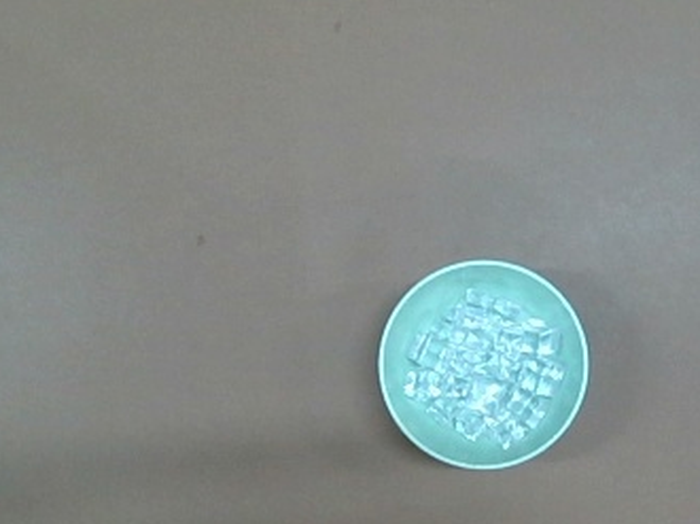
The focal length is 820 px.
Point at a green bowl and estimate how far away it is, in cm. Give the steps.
Location: (503, 281)
Edge pixels: (378, 364), (588, 364)
Span in pixels = 588 - 378 = 210 px
Real span: about 13.8 cm
Distance from the camera = focal length * real span / span in pixels = 820 * 13.8 / 210 = 53.9 cm
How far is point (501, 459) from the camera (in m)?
0.545
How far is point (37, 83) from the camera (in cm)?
57.3
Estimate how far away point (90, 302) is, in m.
0.584
